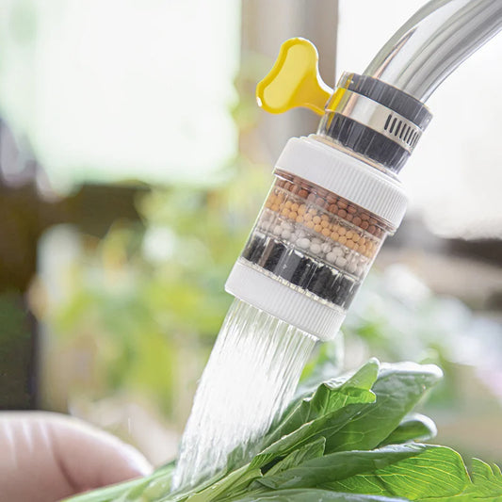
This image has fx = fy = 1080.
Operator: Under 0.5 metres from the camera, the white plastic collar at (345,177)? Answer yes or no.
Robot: Yes
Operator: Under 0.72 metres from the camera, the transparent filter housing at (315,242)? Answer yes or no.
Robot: Yes
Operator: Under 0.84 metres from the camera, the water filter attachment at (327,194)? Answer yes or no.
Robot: Yes
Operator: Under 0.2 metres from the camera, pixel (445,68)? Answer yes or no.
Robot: No
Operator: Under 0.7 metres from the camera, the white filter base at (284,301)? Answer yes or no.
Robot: Yes
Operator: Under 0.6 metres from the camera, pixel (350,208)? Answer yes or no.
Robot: Yes
